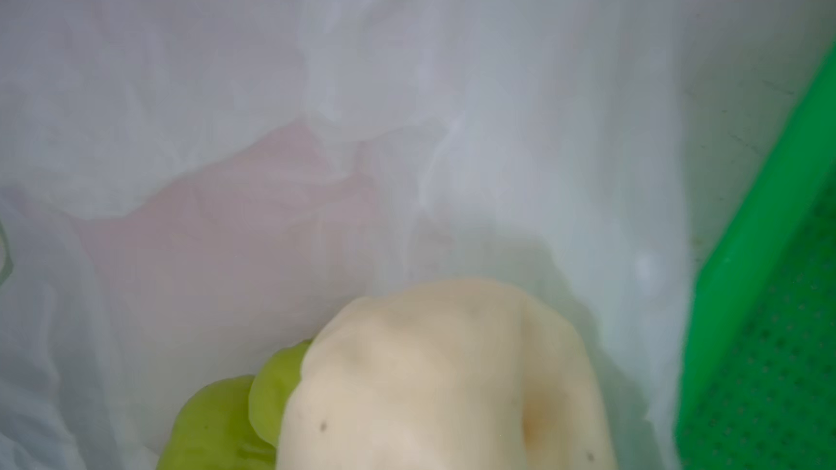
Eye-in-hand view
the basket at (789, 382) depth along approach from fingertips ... 5.7 cm
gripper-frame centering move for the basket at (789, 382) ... Right: 17.9 cm / down: 3.8 cm
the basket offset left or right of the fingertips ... Right: 17.9 cm
